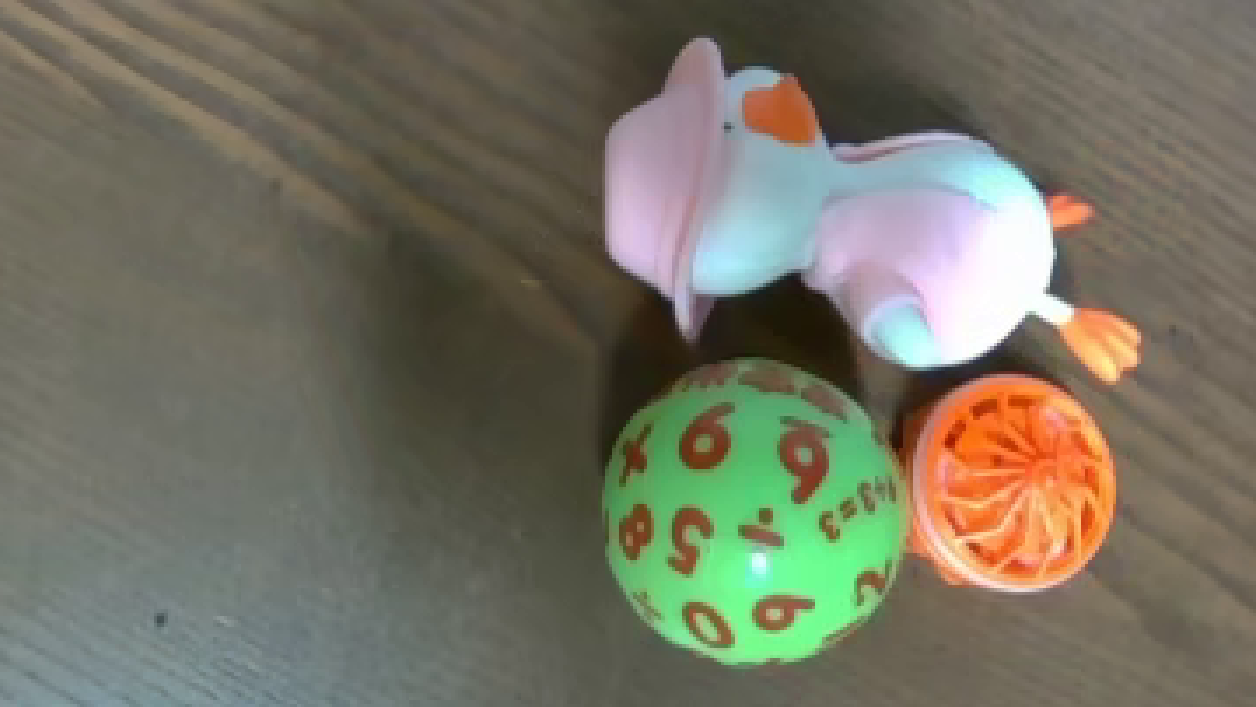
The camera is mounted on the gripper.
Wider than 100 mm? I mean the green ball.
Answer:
No.
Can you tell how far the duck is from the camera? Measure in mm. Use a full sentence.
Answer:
The estimated depth of the duck from the camera is 250 mm.
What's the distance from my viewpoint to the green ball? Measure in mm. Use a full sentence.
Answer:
The green ball is at a depth of 220 mm.
